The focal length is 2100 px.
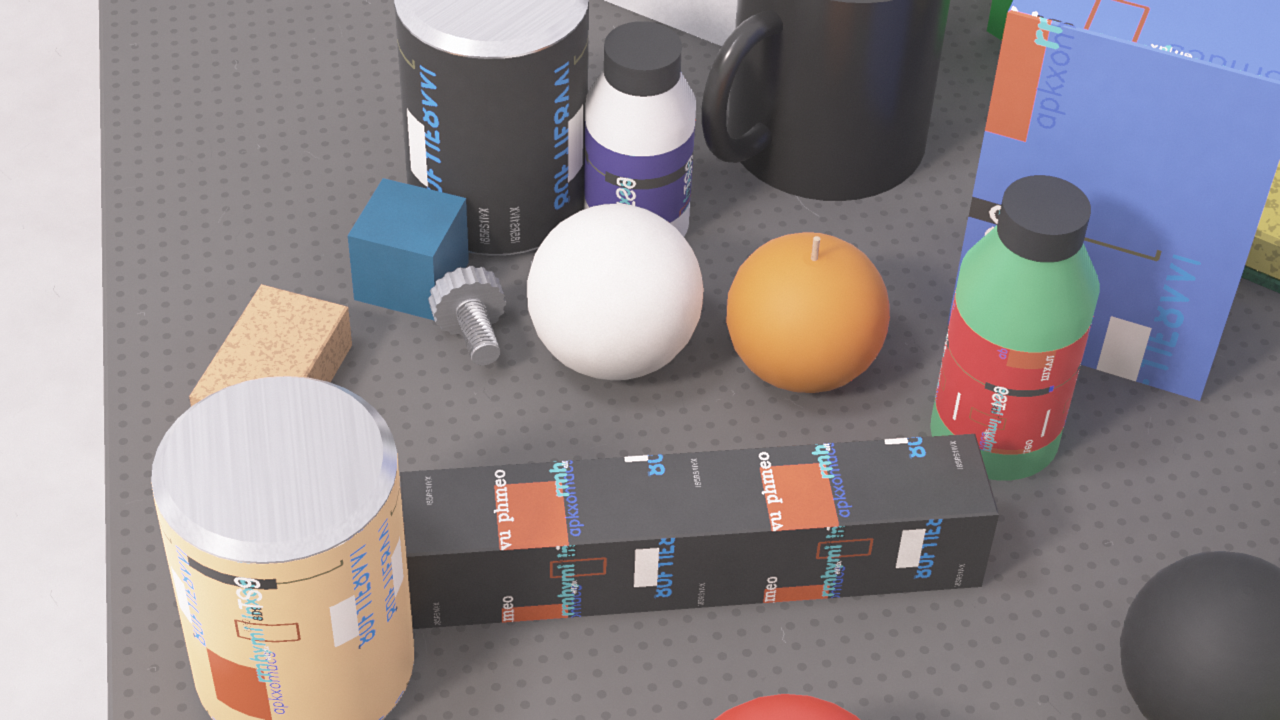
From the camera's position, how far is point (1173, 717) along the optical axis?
673 millimetres

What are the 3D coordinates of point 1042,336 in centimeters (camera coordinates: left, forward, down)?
(-13.9, 72.6, -0.8)

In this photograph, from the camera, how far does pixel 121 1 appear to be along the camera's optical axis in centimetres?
96.5

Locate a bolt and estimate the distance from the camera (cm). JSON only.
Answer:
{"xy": [470, 309], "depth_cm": 80.8}

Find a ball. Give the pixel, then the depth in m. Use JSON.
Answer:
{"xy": [615, 292], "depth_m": 0.764}

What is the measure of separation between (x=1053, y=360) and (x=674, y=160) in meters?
0.178

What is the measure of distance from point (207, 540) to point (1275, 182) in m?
0.475

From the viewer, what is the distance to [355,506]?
62.5 centimetres

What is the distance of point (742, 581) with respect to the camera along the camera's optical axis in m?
0.729

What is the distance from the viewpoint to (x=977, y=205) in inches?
31.05

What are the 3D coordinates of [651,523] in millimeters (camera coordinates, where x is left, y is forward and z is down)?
(-4, 710, 55)

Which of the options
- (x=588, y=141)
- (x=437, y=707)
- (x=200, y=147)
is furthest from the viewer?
(x=200, y=147)

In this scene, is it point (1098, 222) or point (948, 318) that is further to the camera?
point (948, 318)

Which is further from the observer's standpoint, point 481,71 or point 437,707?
point 481,71

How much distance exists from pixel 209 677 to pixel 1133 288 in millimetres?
365

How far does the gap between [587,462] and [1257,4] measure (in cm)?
28.1

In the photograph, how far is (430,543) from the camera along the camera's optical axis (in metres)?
0.702

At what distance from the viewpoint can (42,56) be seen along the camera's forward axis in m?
2.155

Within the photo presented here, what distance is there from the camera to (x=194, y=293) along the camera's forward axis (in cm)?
83.8
